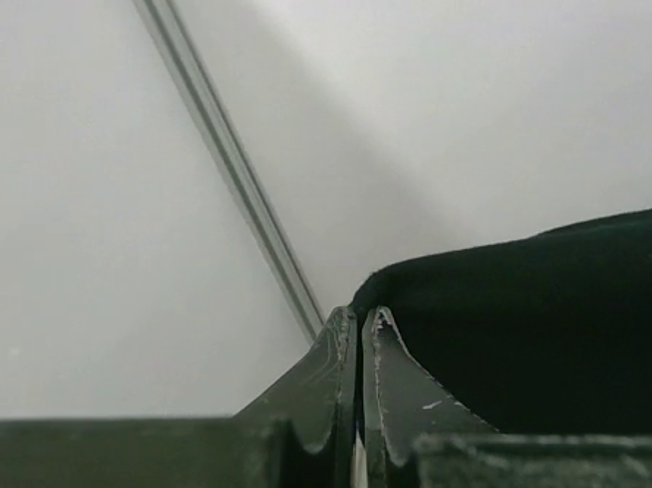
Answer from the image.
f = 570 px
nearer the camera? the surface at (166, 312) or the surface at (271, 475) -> The surface at (271, 475).
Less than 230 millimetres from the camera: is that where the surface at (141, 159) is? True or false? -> False
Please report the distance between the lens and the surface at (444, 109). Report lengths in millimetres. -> Roughly 649 millimetres.
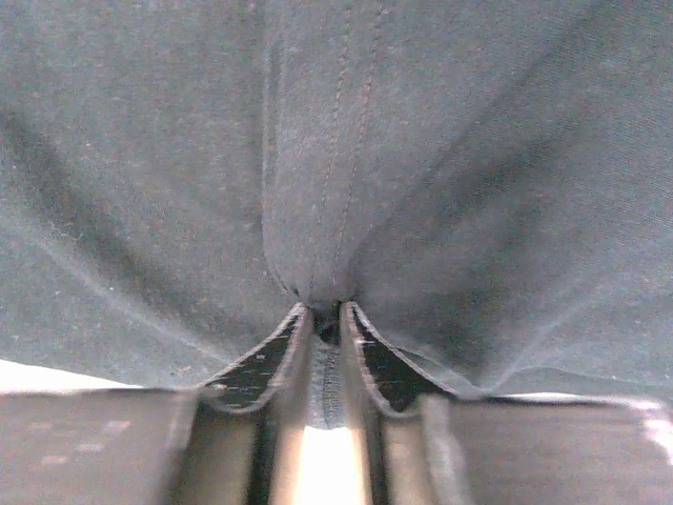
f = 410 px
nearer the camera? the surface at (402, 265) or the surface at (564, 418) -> The surface at (564, 418).
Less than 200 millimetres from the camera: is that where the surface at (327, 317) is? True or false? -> True
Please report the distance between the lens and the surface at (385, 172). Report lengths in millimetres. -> Roughly 114 millimetres.
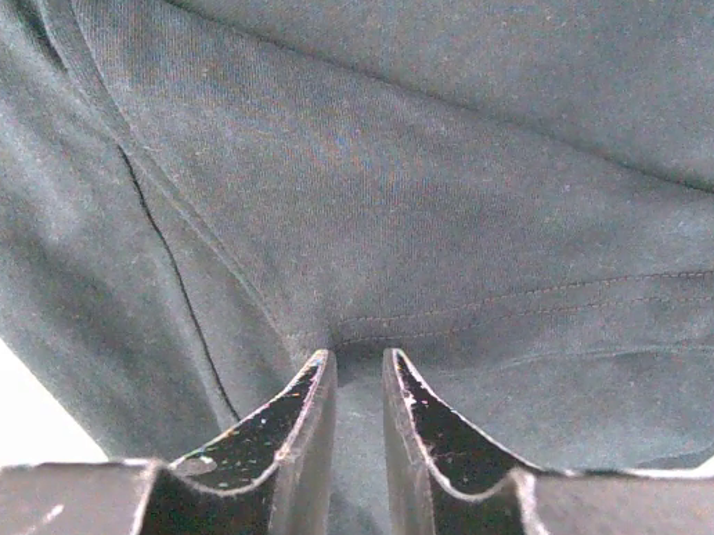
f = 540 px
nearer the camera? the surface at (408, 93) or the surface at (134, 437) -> The surface at (408, 93).
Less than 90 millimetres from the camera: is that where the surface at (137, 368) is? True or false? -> False
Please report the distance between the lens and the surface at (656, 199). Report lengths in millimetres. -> Roughly 140 millimetres.
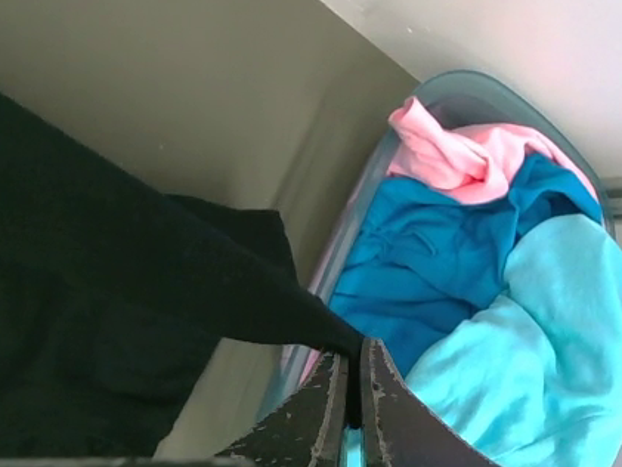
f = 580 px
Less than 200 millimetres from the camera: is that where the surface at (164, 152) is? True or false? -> False
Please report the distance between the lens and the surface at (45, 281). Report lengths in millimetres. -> Roughly 322 millimetres.
